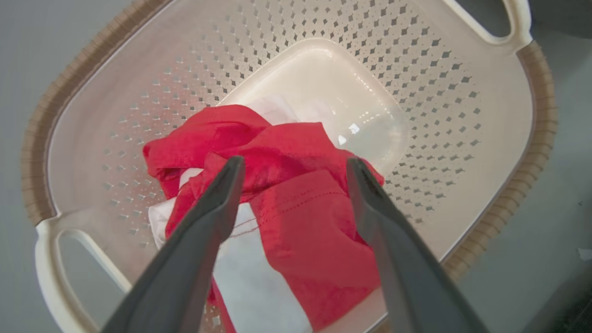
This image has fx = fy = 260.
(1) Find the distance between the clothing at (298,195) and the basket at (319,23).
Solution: 189 mm
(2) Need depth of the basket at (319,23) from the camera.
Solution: 248 mm
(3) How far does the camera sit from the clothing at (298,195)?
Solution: 153 mm
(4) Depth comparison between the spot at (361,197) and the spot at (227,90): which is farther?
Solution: The spot at (227,90)
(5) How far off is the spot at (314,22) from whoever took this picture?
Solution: 246 mm
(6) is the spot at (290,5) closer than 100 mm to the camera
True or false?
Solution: False
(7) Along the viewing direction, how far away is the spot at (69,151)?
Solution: 145 mm
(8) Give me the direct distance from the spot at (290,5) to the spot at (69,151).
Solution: 199 mm
